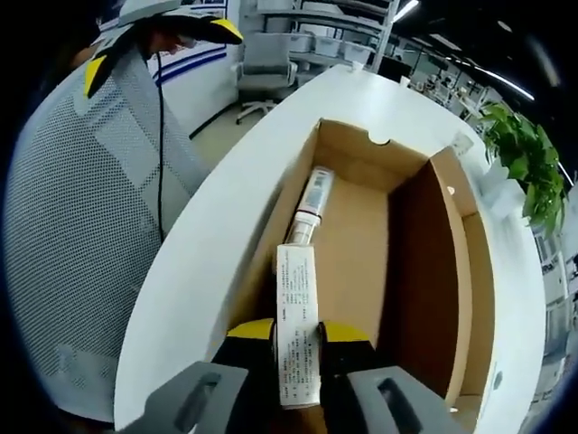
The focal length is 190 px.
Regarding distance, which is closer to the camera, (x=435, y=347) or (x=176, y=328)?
(x=435, y=347)

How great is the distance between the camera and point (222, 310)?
167 millimetres

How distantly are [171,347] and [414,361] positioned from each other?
9.14 inches

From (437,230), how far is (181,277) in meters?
0.274

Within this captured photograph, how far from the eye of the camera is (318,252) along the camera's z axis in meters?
0.208

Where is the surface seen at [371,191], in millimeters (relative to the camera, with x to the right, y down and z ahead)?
(109, -61, 267)

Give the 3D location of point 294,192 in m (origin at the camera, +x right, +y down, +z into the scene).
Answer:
(-0.004, -0.038, 0.181)

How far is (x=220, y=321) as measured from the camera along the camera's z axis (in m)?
0.161

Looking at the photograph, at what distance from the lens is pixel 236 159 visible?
27.3cm

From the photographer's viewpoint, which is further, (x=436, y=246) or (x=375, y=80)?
(x=375, y=80)

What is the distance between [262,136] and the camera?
1.019ft

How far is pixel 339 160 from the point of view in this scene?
24.3cm

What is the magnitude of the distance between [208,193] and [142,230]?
0.361ft

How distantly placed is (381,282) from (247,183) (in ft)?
0.697

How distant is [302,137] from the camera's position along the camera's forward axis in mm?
319

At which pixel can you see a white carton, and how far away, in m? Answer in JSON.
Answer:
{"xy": [299, 336], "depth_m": 0.105}

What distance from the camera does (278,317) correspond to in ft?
0.362
